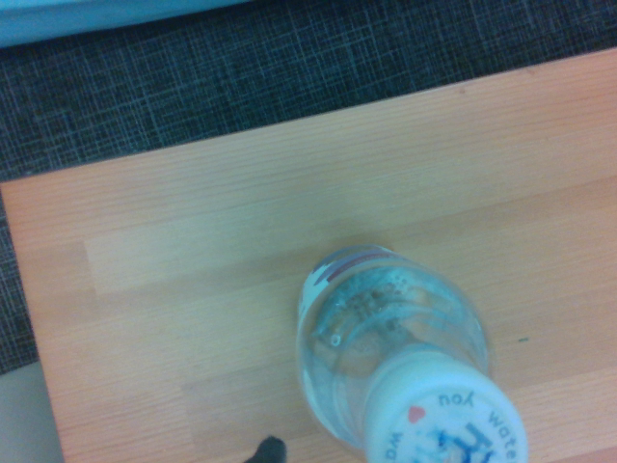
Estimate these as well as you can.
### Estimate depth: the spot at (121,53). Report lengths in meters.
Its depth is about 0.768 meters.

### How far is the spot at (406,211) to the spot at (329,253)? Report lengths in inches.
My estimate is 1.9 inches.

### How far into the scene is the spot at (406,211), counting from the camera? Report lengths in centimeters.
It's 32.3 centimeters away.

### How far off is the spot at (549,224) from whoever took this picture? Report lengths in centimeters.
32.5 centimeters, roughly.

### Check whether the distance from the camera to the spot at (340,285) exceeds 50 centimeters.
No.

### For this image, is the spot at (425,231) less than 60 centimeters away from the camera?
Yes.

